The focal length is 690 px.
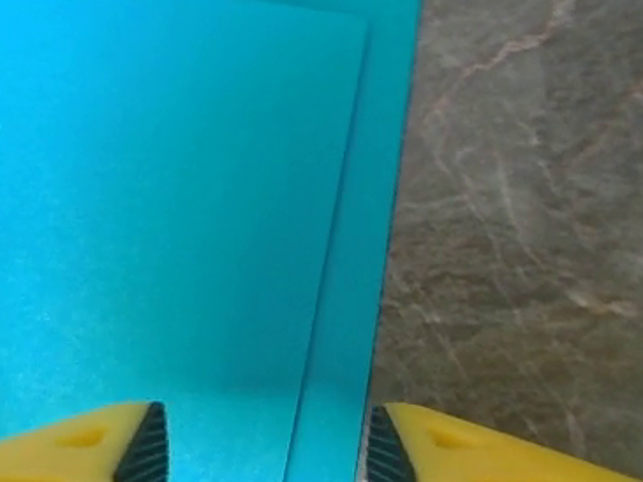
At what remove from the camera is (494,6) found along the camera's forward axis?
0.08 metres

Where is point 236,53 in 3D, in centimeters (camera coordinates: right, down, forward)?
(-1.2, -2.6, 9.2)

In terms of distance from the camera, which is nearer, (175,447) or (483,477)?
(483,477)

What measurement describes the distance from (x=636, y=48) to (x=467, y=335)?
40mm

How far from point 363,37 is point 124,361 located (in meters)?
0.06

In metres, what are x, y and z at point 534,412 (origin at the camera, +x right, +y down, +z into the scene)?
(0.027, 0.021, 0.091)

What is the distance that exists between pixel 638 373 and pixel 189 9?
0.241ft

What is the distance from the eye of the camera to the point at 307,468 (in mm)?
103

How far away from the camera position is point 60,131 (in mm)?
100

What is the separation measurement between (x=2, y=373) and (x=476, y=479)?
77 mm

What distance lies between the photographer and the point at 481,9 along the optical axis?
0.08 m

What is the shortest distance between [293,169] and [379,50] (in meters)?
0.02

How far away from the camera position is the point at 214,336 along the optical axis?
9.9 cm

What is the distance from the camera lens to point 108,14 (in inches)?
3.77

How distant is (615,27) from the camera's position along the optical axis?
3.06 inches

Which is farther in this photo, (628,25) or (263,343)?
(263,343)

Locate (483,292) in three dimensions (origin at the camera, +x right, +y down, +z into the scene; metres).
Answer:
(0.020, 0.006, 0.090)

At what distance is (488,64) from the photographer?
0.08 metres

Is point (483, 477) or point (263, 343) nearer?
point (483, 477)

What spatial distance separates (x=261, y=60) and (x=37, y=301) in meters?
0.05

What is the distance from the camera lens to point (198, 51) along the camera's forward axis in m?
0.09
